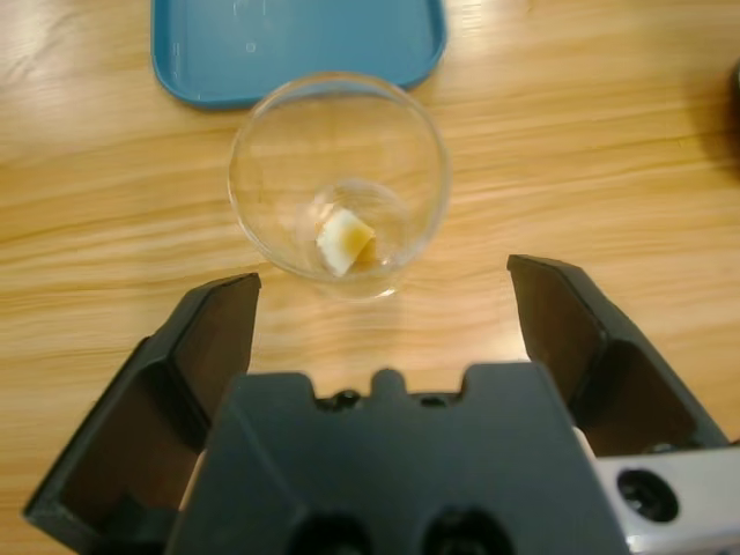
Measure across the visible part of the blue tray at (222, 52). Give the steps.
Actual size ≈ 16.9 cm
Edge pixels: (152, 54), (441, 54)
Apparent size = 441 − 152 = 289 px
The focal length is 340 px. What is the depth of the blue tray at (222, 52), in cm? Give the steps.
Depth = focal length × actual size / apparent size = 340 × 16.9 / 289 = 19.9 cm
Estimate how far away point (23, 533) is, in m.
0.178
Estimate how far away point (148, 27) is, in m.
0.210
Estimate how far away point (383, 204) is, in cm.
19.9
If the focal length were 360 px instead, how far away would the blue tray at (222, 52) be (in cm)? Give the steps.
Depth = focal length × actual size / apparent size = 360 × 16.9 / 289 = 21.1 cm
